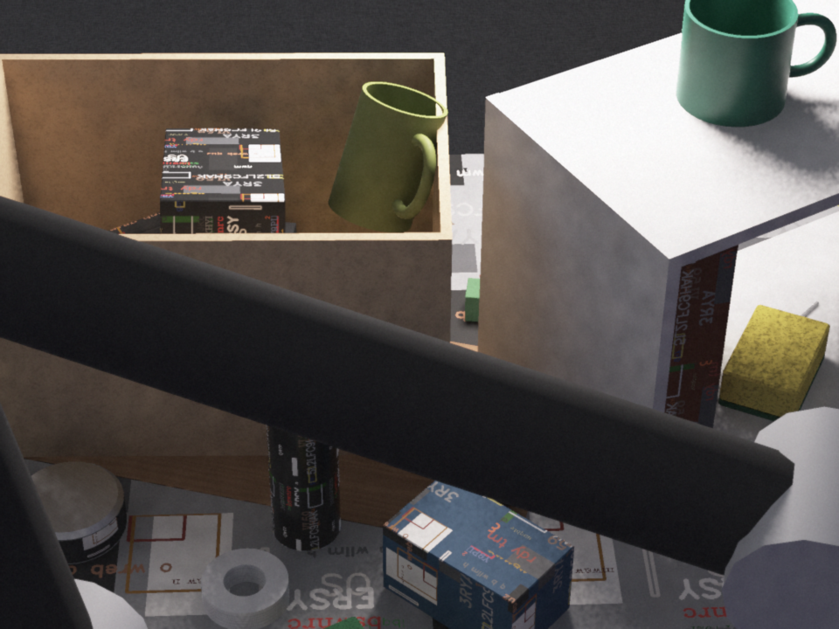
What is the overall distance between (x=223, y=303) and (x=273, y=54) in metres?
0.68

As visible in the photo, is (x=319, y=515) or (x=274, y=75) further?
(x=274, y=75)

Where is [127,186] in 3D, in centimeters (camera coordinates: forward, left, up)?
(170.6, 25.8, 11.3)

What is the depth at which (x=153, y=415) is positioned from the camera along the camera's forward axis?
60.65 inches

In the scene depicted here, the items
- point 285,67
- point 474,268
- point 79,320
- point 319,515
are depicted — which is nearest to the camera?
point 79,320

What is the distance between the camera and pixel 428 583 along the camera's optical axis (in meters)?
1.42

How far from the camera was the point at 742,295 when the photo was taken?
1714 millimetres

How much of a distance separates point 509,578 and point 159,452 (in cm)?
34.3

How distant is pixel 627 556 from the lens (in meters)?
1.49

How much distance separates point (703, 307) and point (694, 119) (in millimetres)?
145

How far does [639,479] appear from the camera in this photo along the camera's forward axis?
979 millimetres

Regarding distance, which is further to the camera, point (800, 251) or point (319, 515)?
point (800, 251)

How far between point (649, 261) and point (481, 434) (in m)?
0.41

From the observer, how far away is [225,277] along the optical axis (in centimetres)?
100.4

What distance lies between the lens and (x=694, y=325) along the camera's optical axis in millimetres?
1498

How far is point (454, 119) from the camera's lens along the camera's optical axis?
3.34m

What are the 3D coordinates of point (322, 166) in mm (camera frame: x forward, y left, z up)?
(1695, 85, 130)

